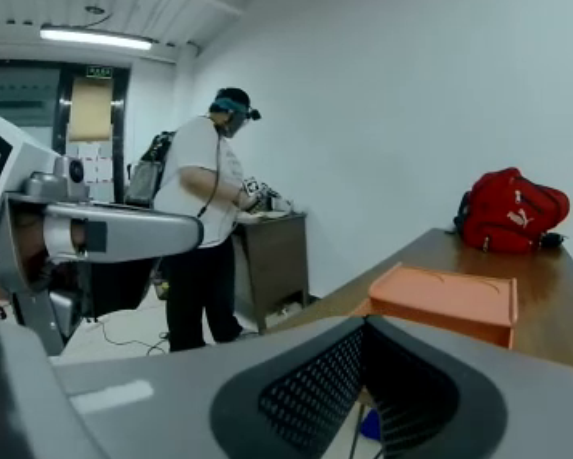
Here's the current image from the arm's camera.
Q1. Please give distance of the point at <374, 103> from the box @ <443, 296>. No need to be exact. Reply in plain English.
A1. Just about 117 cm.

Q2. I'd like the distance from the camera to the box @ <443, 296>. No need to be exact. Reply in plain English.
A2. Roughly 34 cm from the viewpoint.

Q3. I need to know which of the point at <374, 103> and the point at <477, 196> is farther from the camera. Reply in plain English.
A3. The point at <374, 103> is farther.

Q4. Does the point at <546, 74> sit beyond the 20 cm mark from the camera?
A4. yep

